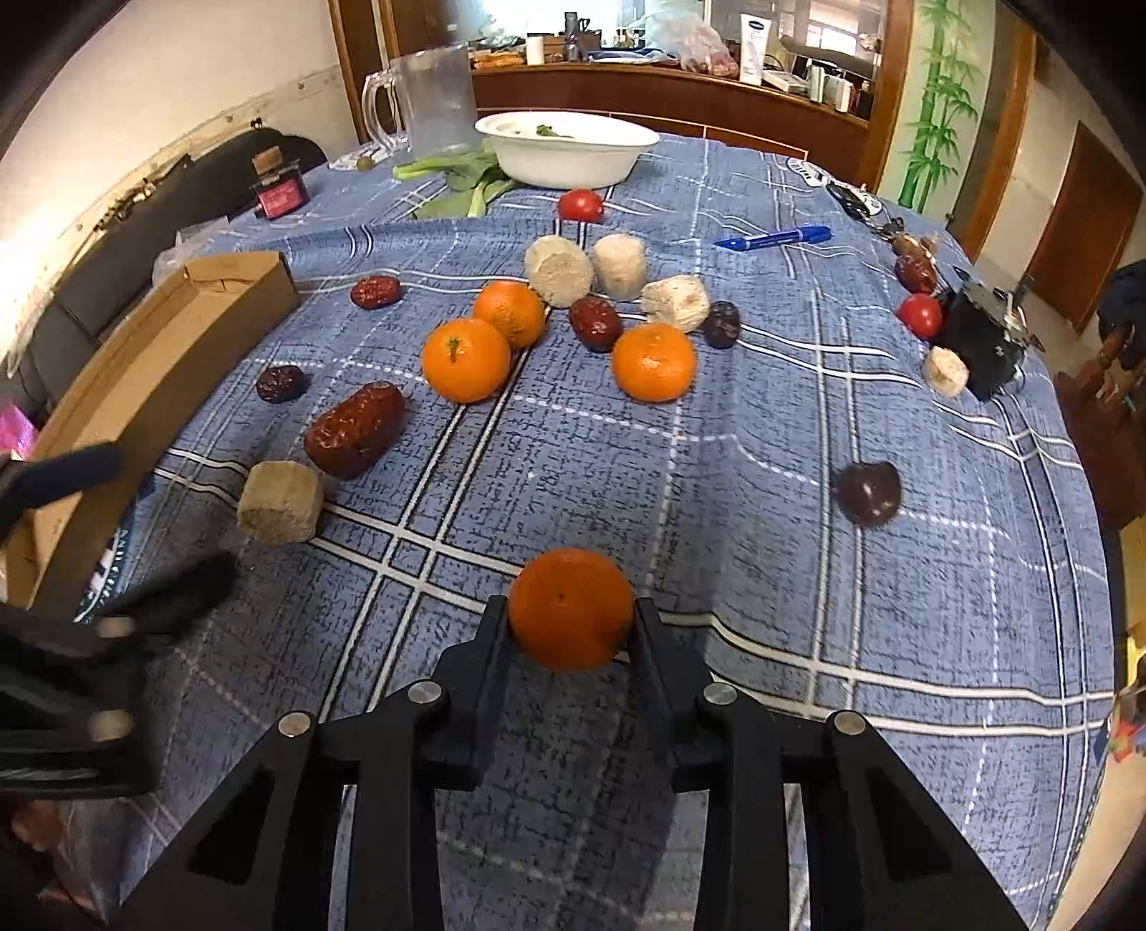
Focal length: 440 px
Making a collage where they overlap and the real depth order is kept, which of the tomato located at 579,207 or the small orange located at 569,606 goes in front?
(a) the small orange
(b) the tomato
a
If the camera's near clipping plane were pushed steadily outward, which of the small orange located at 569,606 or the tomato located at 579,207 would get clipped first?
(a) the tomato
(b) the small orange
b
